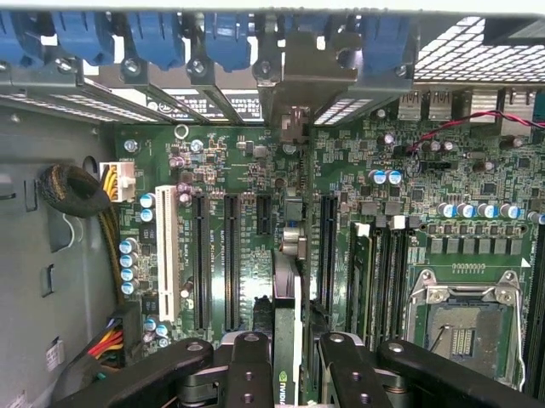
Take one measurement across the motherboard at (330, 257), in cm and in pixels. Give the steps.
Physical size ≈ 27.0 cm
Opposite edges: (124, 268), (535, 247)
Size in the image = √((535 − 124)² + (268 − 247)²) = 412 px
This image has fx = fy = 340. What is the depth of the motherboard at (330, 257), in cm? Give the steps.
Distance from the camera = focal length × physical size ÷ size in the image = 340 × 27.0 ÷ 412 = 22.3 cm
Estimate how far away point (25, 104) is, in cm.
13.2
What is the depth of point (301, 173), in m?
0.213
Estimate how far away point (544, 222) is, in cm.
21.4
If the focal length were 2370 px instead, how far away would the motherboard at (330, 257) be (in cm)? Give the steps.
Distance from the camera = focal length × physical size ÷ size in the image = 2370 × 27.0 ÷ 412 = 155.3 cm
